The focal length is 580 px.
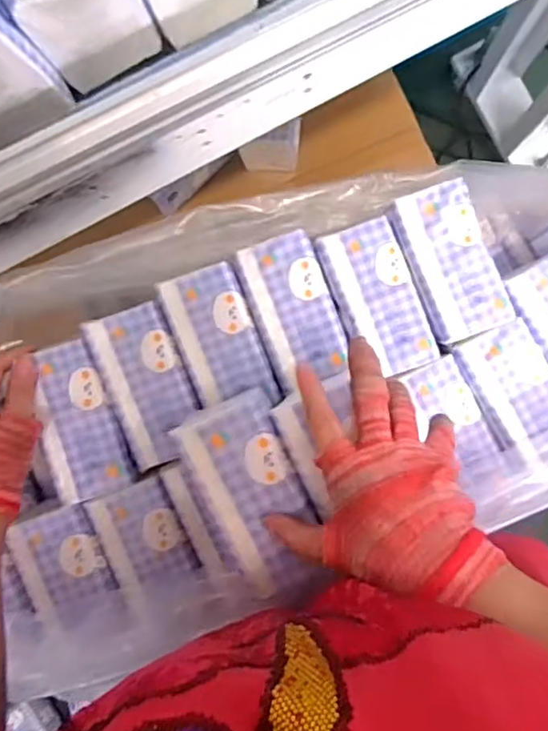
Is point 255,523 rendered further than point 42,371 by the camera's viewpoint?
No

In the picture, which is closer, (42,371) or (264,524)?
(264,524)

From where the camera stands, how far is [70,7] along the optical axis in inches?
11.67

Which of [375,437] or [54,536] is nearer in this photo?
[375,437]

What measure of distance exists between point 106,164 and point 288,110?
5.43 inches

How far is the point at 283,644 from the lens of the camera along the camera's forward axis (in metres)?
0.28

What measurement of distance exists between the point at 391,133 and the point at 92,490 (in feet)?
1.77

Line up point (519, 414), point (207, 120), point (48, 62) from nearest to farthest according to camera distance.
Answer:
point (48, 62), point (207, 120), point (519, 414)

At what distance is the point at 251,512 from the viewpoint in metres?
0.37

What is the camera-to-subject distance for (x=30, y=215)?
388 millimetres

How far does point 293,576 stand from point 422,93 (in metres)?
1.11

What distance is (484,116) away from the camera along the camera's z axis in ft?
3.72

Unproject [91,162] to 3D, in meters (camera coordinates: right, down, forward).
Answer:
(-0.109, -0.123, 0.357)

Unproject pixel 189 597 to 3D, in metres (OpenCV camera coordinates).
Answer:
(-0.063, 0.175, 0.453)

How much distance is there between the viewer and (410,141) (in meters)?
0.71

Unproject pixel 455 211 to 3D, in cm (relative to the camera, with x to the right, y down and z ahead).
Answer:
(14.0, -11.8, 43.6)

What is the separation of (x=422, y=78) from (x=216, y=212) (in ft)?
2.89

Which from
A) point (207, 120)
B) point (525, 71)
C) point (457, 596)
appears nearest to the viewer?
point (457, 596)

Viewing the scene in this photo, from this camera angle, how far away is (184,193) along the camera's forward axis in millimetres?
684

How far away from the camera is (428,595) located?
29.2cm

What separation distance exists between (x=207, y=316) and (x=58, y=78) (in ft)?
0.60

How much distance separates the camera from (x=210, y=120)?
0.38 metres

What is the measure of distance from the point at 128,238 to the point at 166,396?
0.14 meters
